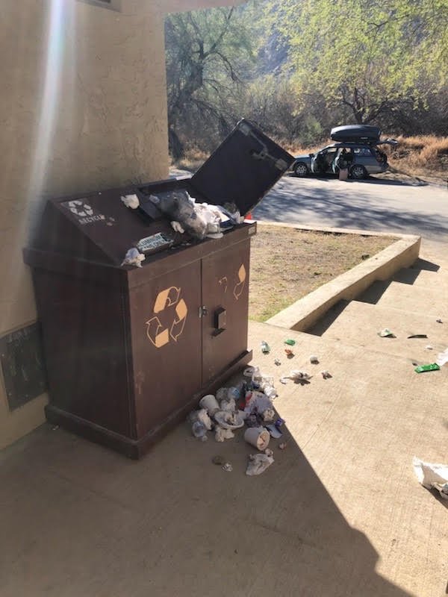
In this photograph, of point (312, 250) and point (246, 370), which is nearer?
point (246, 370)

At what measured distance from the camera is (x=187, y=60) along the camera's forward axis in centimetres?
2234

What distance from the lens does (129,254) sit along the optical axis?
243 cm

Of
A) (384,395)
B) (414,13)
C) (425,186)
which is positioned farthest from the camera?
(425,186)

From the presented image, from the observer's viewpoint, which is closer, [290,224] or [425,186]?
[290,224]

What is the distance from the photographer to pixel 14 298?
273 centimetres

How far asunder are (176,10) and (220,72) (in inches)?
877

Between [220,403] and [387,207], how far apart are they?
35.5 ft

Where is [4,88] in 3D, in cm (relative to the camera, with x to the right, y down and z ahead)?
(-113, -109, 246)

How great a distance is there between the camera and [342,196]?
1420 cm

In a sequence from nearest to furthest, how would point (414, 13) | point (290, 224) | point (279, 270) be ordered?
1. point (279, 270)
2. point (290, 224)
3. point (414, 13)

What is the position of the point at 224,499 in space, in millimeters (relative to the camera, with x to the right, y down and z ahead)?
(2, 1055, 2494)

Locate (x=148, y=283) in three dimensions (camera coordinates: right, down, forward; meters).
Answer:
(-0.40, -0.08, 2.53)

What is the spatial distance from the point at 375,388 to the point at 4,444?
8.37 ft

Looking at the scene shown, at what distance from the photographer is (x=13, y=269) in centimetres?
269

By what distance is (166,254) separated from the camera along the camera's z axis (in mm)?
2635

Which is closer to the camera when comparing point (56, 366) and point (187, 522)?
point (187, 522)

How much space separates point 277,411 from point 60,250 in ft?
5.82

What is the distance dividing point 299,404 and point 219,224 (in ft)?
4.52

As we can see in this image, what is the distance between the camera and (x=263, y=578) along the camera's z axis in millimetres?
2066

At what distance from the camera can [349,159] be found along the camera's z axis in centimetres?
1798

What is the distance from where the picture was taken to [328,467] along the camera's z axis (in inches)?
108

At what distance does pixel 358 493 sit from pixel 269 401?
871 millimetres
